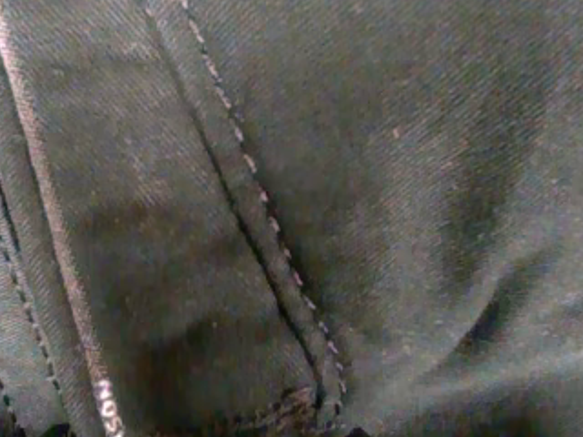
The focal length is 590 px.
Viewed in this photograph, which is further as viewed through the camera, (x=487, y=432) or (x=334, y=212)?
(x=487, y=432)

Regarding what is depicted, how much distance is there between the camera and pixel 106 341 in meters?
0.09

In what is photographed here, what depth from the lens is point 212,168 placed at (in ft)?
0.28

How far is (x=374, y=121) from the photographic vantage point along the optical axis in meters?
0.09

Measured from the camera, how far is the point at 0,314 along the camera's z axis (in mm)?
81

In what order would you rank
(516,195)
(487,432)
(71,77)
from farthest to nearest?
(487,432) → (516,195) → (71,77)

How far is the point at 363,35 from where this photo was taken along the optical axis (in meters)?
0.09

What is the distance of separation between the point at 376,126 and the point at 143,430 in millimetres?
59

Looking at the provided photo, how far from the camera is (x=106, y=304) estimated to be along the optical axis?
0.08 m

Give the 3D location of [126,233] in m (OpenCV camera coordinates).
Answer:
(-0.024, 0.002, 0.082)

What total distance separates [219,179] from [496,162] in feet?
0.14

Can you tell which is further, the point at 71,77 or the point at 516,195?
the point at 516,195

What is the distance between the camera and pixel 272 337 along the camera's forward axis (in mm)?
95

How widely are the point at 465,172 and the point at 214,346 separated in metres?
0.05

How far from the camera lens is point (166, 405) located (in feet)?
0.30

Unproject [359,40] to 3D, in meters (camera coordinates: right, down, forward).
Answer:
(0.009, -0.025, 0.086)

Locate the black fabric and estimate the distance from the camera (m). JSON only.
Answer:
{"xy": [447, 132], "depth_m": 0.093}

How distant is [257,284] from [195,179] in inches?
0.80
